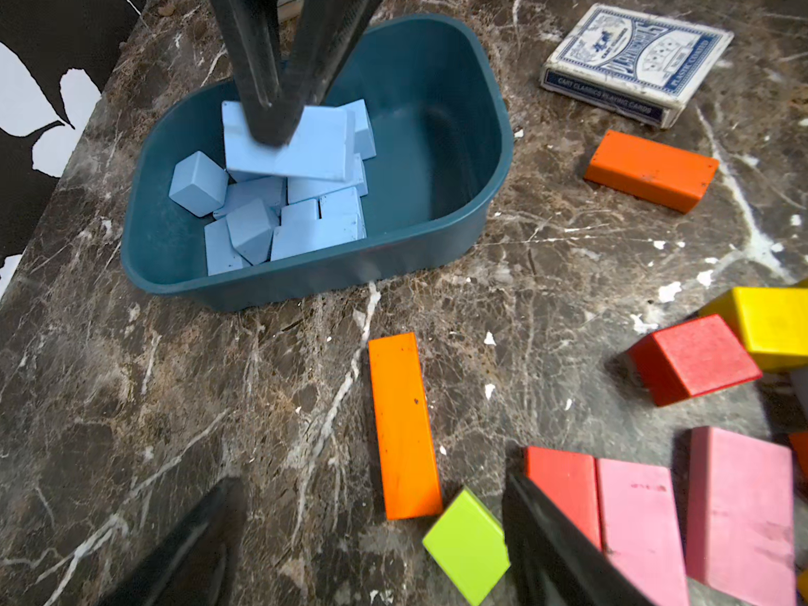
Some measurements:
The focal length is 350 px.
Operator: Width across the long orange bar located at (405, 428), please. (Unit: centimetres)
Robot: 3.0cm wide.
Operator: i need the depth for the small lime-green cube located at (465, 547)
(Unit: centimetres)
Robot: The camera is 15.4cm from the small lime-green cube located at (465, 547).
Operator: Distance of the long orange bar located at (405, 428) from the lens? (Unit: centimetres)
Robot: 19.2cm, roughly.
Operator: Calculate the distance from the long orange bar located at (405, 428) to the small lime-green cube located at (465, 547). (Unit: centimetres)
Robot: They're about 5.6cm apart.
